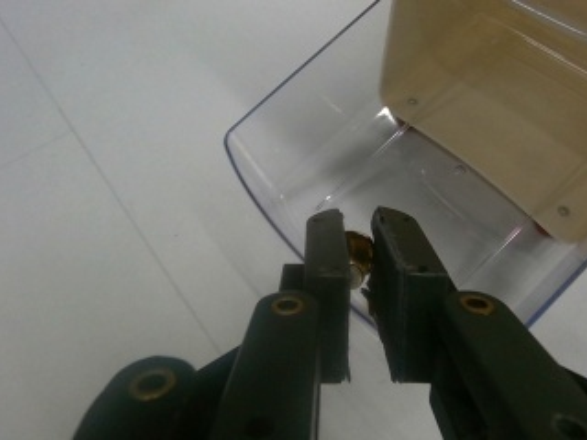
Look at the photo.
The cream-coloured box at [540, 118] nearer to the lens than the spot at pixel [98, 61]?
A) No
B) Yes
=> B
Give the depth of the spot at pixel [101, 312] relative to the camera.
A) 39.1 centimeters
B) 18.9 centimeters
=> B
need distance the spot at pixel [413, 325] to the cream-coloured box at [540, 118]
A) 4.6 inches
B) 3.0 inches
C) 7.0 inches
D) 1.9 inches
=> C
